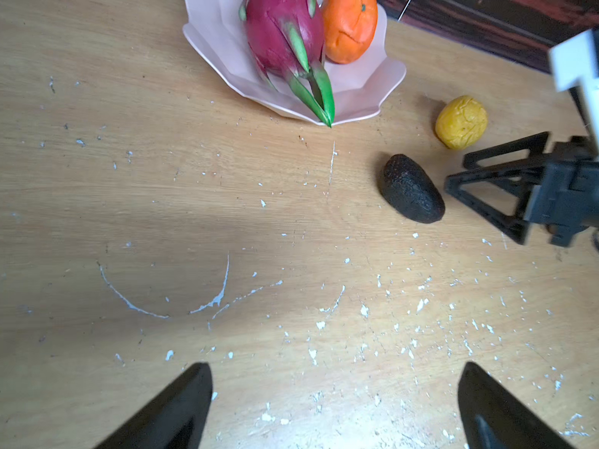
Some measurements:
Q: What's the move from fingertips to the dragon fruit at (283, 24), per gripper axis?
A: 39 mm to the left, 140 mm up, 229 mm forward
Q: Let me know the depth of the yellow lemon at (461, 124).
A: 358 mm
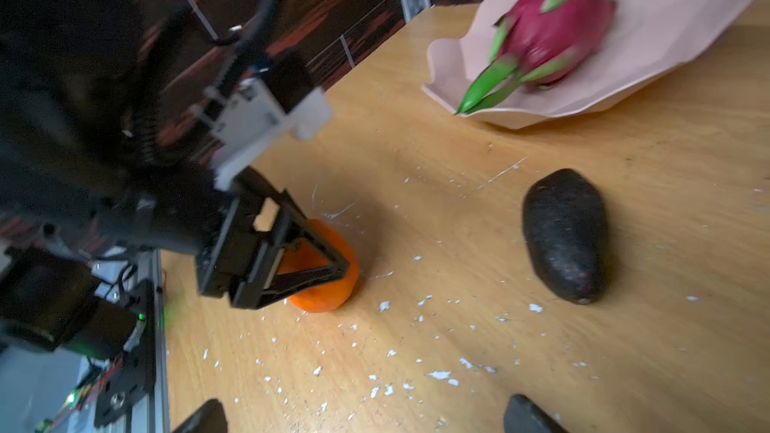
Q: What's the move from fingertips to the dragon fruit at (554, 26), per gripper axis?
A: 176 mm to the right, 137 mm up, 257 mm forward
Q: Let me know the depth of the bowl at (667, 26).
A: 264 mm
